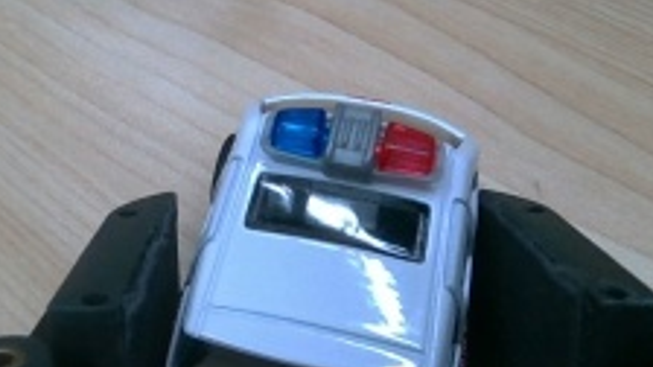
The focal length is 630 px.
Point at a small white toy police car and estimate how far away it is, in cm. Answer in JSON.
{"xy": [313, 362], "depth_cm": 6.8}
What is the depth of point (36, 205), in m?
0.121
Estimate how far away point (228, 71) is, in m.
0.138
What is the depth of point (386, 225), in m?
0.077
